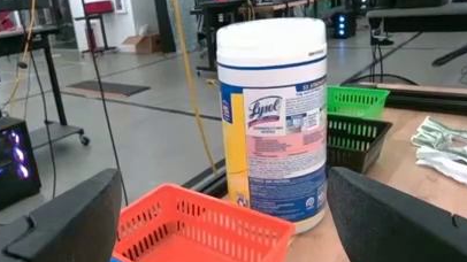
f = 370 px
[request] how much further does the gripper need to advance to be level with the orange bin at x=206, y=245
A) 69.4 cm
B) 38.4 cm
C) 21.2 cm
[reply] C
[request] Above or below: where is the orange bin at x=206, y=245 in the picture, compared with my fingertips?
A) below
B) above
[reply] A
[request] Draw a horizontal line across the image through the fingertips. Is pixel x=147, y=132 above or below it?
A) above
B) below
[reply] A
